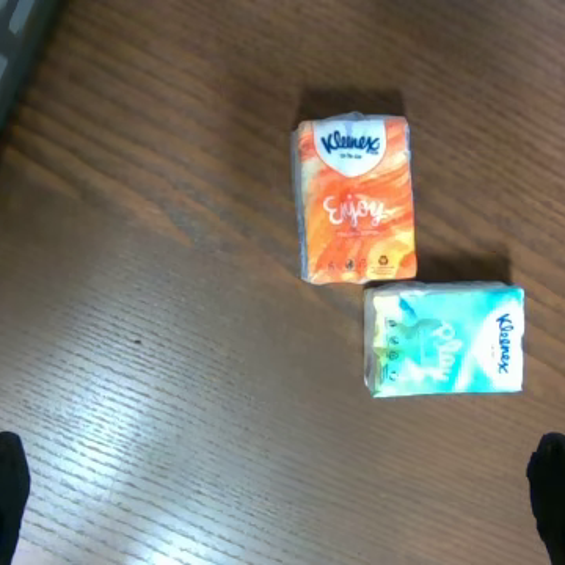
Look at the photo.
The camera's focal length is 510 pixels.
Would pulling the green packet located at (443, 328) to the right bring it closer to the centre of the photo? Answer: no
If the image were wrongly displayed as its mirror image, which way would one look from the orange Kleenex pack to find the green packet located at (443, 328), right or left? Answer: left
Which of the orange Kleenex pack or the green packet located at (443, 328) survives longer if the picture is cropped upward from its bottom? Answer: the orange Kleenex pack
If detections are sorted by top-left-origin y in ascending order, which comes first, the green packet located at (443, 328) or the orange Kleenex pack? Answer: the orange Kleenex pack
